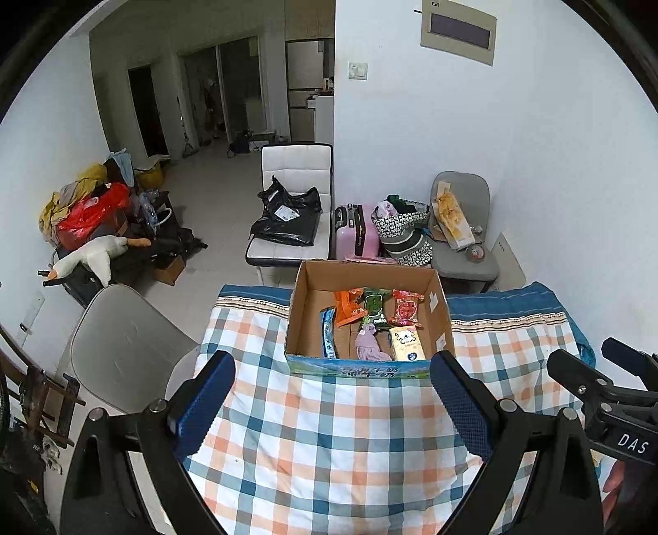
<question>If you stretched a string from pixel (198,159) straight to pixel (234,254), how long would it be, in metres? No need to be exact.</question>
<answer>2.5 m</answer>
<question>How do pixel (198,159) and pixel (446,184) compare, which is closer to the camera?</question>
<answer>Pixel (446,184)</answer>
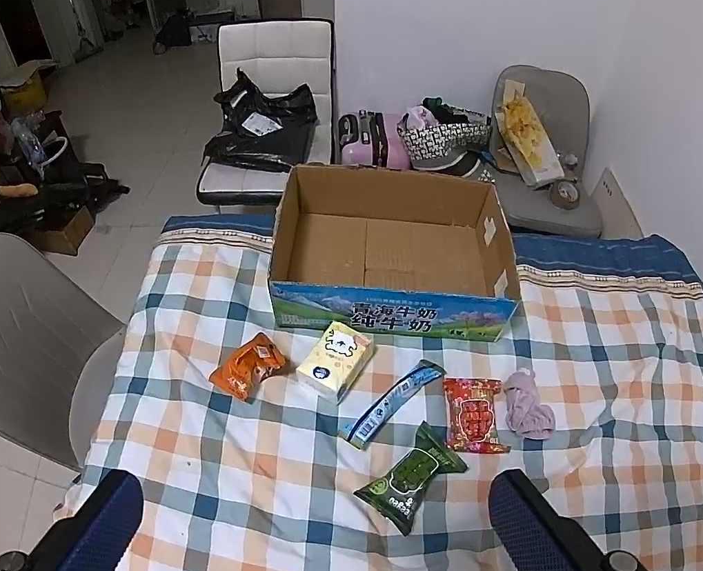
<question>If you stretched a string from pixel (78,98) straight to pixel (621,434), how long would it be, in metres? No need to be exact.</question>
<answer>3.6 m</answer>
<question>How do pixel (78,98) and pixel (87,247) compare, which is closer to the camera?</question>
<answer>Pixel (87,247)</answer>
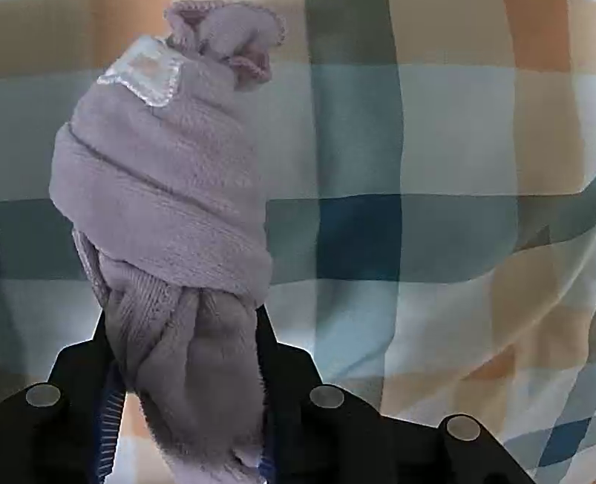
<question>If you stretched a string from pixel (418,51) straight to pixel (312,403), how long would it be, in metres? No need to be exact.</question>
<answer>0.1 m</answer>
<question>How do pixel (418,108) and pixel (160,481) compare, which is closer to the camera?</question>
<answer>Pixel (418,108)</answer>
